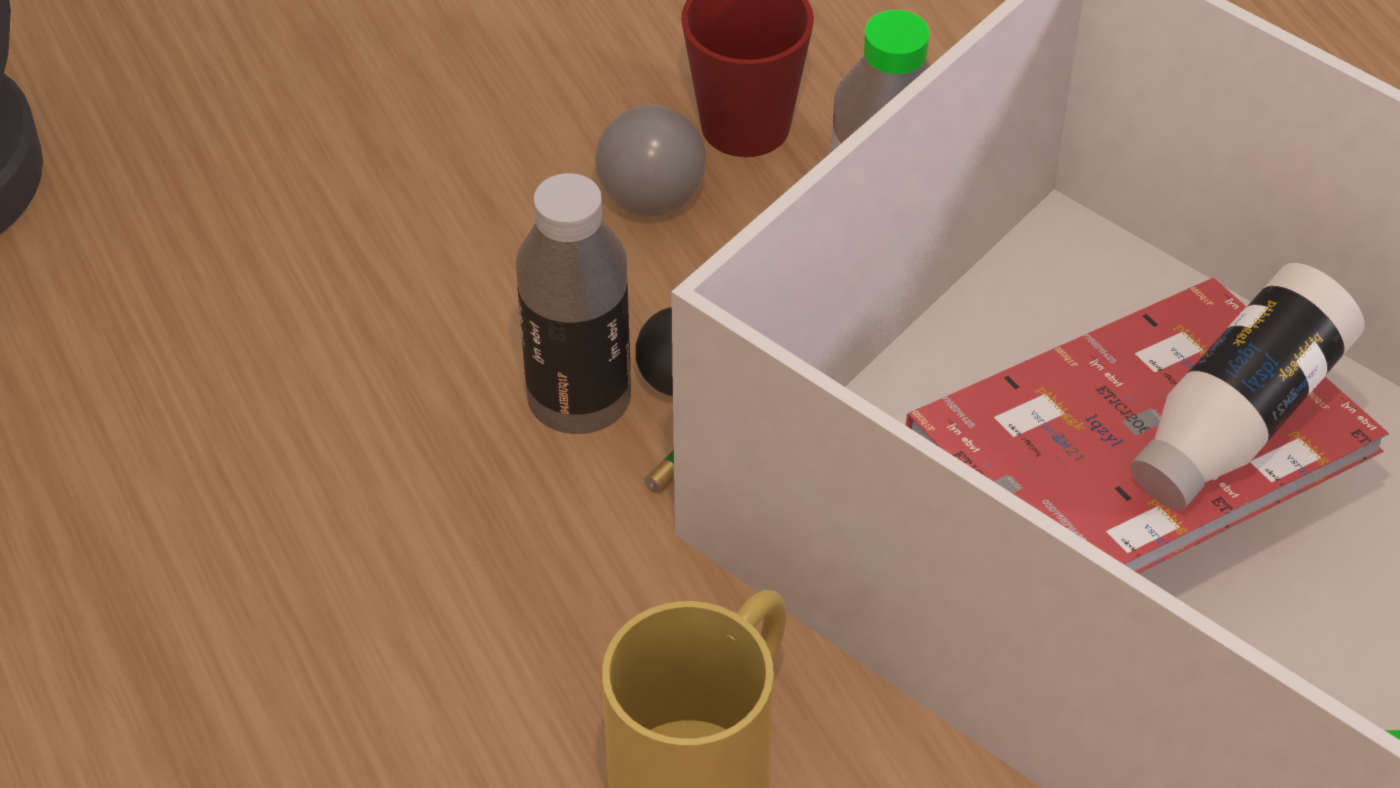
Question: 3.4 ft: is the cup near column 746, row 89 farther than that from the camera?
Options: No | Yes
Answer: Yes

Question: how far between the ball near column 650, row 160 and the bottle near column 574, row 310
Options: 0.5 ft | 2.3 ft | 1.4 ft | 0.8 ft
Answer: 0.5 ft

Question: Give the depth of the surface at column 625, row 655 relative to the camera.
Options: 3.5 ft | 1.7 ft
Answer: 3.5 ft

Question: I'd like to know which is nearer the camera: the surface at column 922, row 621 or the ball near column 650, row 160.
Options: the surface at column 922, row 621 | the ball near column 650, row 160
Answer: the surface at column 922, row 621

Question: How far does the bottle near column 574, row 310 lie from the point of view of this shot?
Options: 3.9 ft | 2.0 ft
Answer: 3.9 ft

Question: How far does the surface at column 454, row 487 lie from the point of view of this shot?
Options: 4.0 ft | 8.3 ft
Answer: 4.0 ft

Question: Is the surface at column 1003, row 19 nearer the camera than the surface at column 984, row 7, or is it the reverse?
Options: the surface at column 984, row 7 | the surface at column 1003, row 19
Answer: the surface at column 1003, row 19

